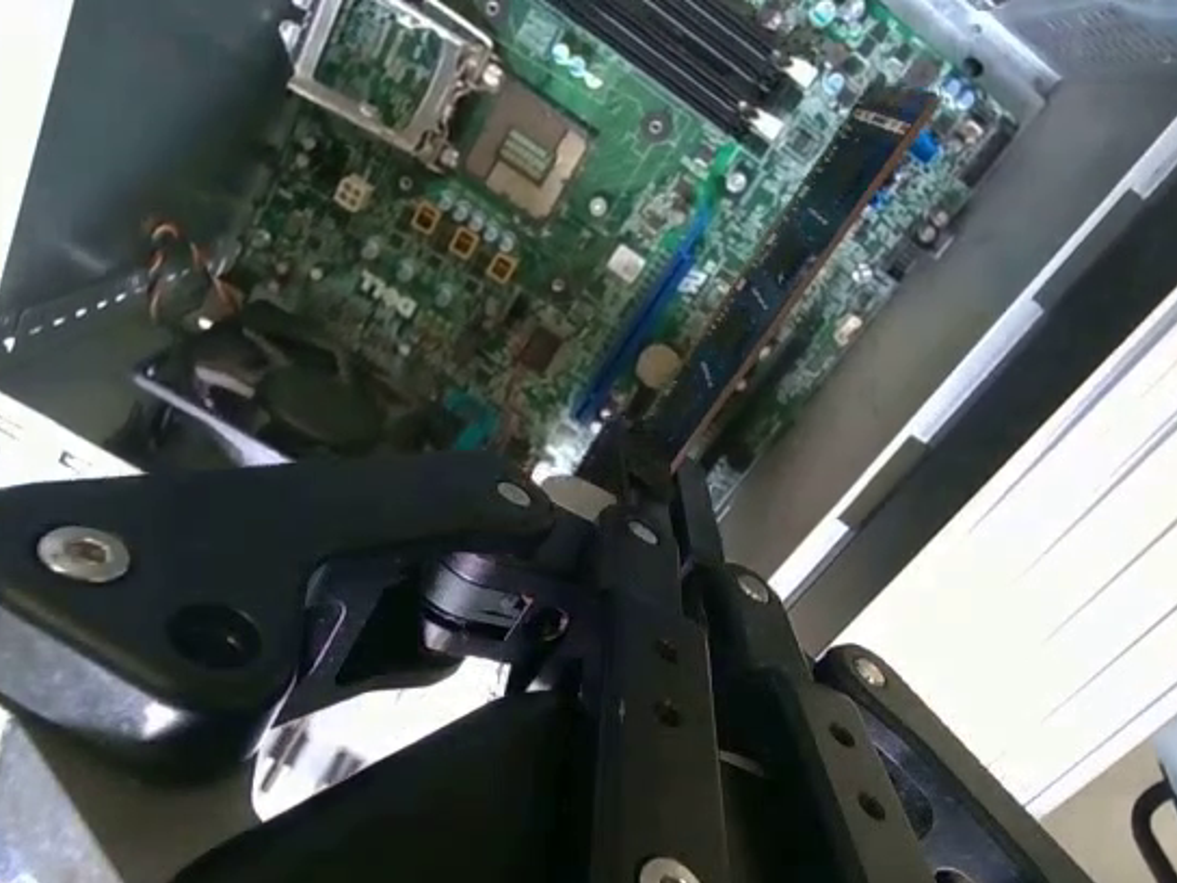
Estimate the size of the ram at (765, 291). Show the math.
Physical size ≈ 7.4 cm
Edge pixels: (663, 440), (907, 89)
Size in pixels = sqrt((907 - 663)^2 + (440 - 89)^2) = 427 px
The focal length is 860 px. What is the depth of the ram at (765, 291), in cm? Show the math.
Distance from the camera = focal length * physical size / size in pixels = 860 * 7.4 / 427 = 14.9 cm
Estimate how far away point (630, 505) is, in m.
0.134
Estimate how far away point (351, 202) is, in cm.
35.1
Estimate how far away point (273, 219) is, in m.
0.365
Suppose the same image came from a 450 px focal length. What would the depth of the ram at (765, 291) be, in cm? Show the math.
Distance from the camera = focal length * physical size / size in pixels = 450 * 7.4 / 427 = 7.8 cm
